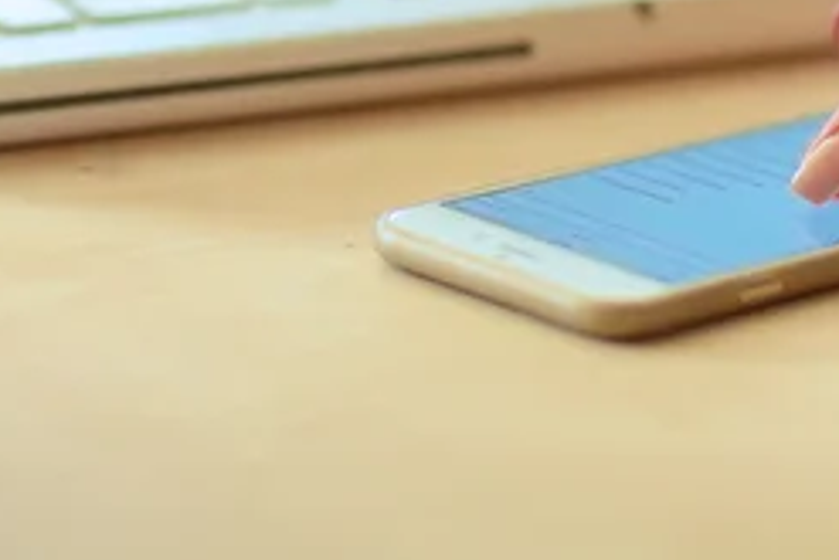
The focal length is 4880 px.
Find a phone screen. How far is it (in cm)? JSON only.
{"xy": [732, 208], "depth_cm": 97.1}
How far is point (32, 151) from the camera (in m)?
1.020
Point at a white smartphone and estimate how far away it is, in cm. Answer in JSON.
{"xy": [718, 229], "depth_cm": 95.9}
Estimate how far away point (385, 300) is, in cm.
94.4
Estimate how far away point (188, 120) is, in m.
1.034
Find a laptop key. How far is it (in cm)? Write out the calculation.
Pixel: (157, 5)
Opposite edges: (79, 8), (246, 1)
Apparent size = √((246 − 79)² + (8 − 1)²) = 167 px
Physical size ≈ 3.6 cm
Distance from the camera = focal length × physical size / apparent size = 4880 × 3.6 / 167 = 105.2 cm
